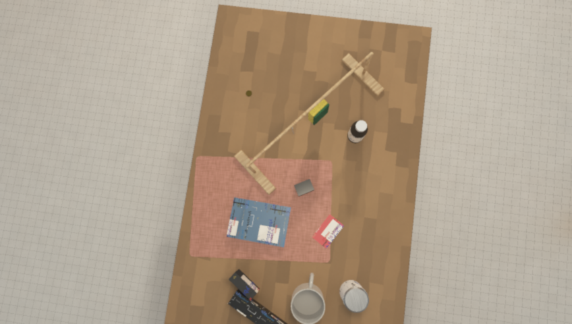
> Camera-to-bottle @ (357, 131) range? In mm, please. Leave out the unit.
1114
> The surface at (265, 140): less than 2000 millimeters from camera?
Yes.
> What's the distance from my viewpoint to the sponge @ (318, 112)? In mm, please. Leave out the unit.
1080
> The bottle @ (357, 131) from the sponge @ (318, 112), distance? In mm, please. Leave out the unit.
126
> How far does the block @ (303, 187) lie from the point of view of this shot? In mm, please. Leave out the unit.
1178
